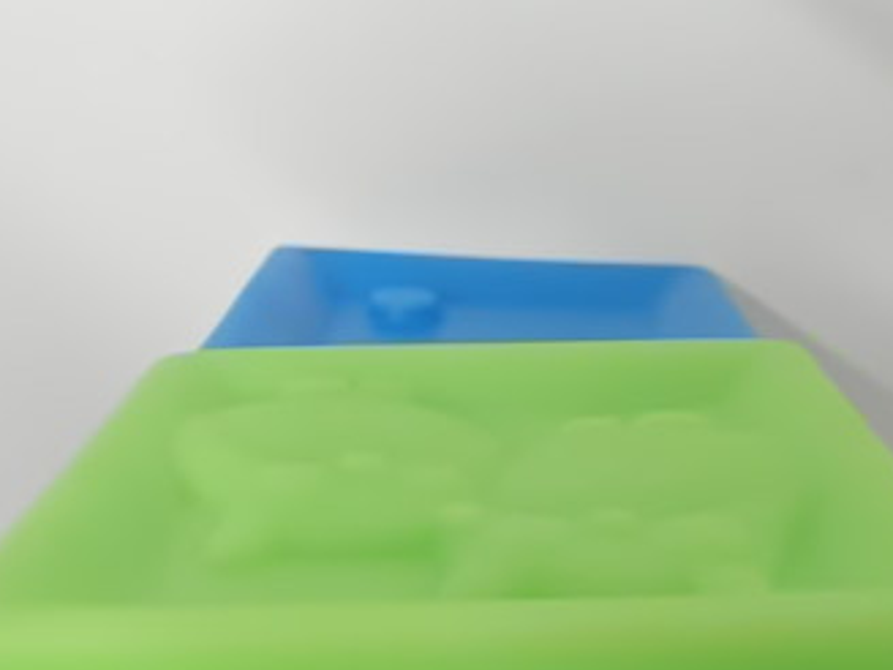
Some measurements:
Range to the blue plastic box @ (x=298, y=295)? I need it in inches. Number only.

5.7

